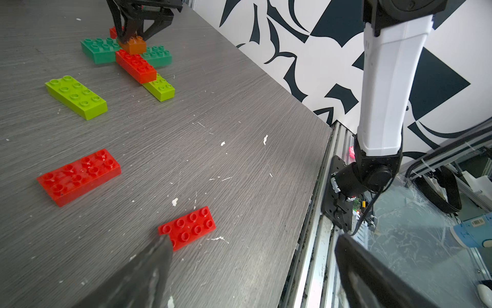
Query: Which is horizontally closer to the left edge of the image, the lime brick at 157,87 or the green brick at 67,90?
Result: the green brick
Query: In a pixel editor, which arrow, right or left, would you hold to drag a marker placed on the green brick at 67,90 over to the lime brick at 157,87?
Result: right
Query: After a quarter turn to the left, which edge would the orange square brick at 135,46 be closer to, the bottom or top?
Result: bottom
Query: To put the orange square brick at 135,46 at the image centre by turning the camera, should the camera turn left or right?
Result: left
